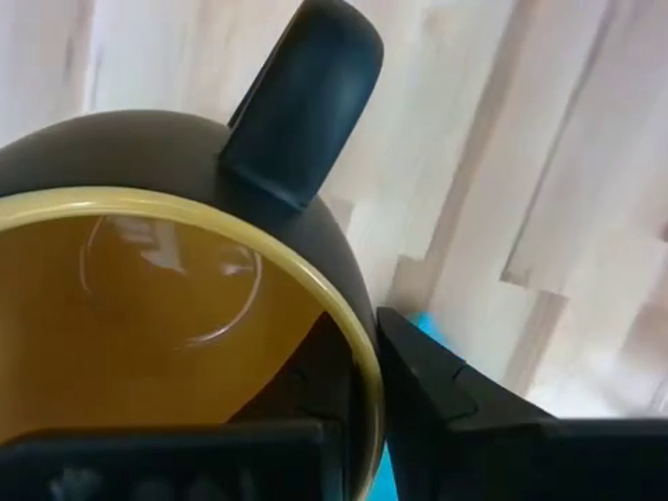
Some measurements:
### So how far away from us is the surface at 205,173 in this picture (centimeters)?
8.1 centimeters.

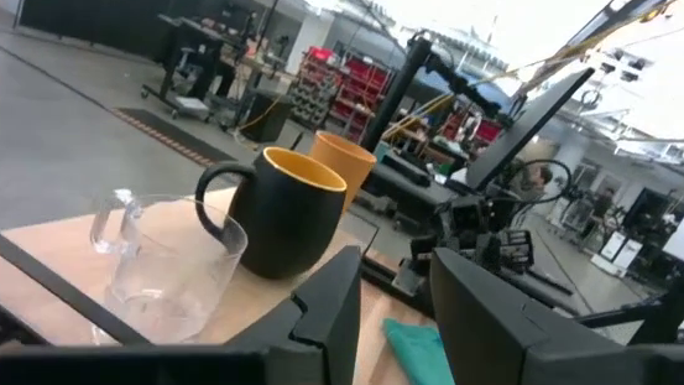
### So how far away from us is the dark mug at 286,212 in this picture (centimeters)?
35.4 centimeters.

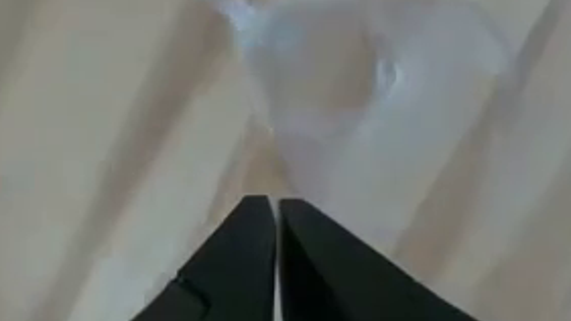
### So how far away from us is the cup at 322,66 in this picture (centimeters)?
26.2 centimeters.

